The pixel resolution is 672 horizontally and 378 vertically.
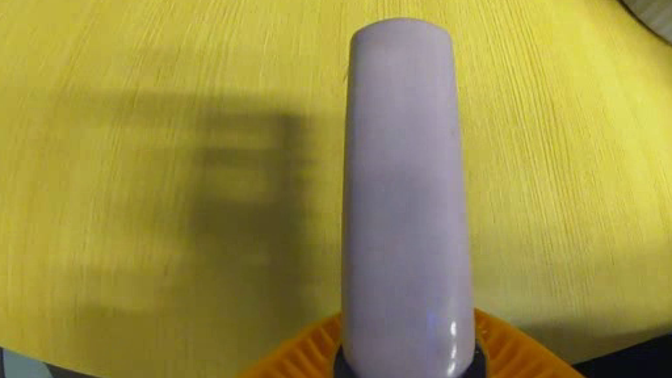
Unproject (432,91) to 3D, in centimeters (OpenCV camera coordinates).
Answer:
(3.1, -3.5, 12.8)

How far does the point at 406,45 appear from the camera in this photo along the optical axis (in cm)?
13.3

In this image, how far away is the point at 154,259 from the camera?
23.5cm

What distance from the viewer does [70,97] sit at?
0.26m

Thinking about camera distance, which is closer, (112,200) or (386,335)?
(386,335)

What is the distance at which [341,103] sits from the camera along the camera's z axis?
0.29m

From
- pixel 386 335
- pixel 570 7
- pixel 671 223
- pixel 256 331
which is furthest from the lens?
pixel 570 7

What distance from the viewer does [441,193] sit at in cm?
11.8

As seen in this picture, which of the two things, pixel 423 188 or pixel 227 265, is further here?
pixel 227 265

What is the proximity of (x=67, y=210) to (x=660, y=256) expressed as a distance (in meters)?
0.45

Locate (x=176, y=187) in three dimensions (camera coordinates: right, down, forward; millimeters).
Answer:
(-100, 2, 251)

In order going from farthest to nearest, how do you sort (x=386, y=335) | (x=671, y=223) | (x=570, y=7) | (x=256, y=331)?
(x=570, y=7), (x=671, y=223), (x=256, y=331), (x=386, y=335)

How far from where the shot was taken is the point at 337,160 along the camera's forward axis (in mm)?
271

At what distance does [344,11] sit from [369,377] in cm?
30.7

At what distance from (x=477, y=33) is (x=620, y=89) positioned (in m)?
0.17

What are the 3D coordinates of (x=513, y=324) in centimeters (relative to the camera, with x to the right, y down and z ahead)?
(11.2, 10.7, 24.9)

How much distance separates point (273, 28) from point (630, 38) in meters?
0.40

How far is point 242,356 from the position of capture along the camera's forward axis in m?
0.22

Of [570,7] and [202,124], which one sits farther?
[570,7]

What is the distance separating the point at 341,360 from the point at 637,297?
281 mm

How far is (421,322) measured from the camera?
0.352 ft

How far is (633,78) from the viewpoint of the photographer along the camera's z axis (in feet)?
1.14

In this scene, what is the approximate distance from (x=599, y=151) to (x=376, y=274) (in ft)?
0.96
